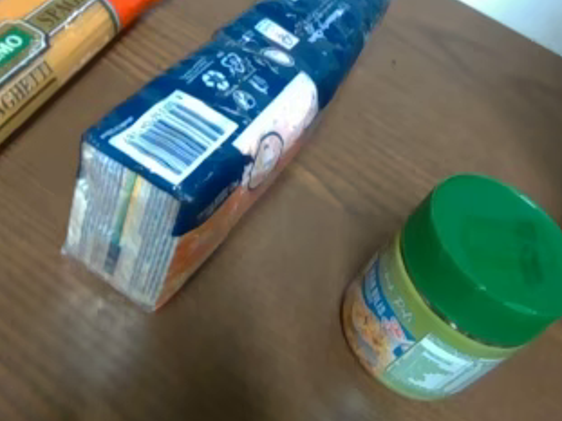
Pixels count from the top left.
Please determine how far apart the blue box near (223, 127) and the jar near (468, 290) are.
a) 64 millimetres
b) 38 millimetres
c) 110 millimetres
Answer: c
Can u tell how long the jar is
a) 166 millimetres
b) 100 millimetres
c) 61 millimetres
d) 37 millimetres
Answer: b
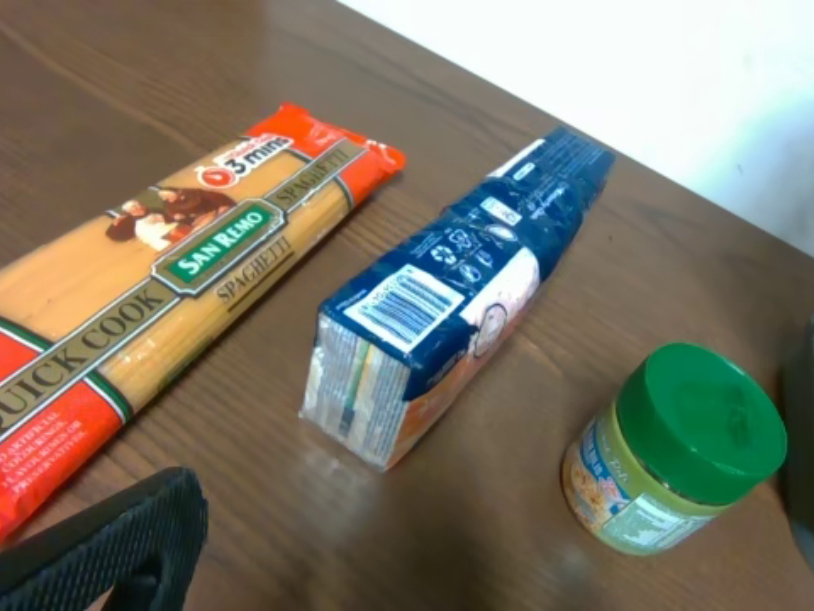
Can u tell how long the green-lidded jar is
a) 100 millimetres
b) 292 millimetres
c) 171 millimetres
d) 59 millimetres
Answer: a
